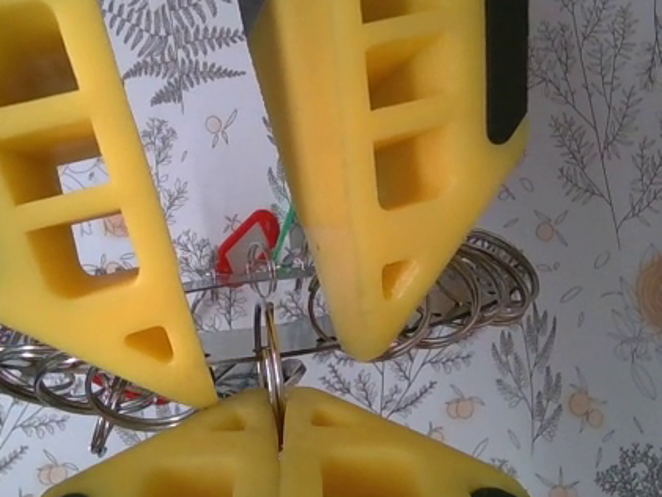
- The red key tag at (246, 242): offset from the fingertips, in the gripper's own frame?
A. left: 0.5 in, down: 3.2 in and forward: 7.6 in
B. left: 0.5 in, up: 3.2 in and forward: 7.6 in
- A.
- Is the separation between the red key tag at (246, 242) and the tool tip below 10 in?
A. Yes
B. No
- A.
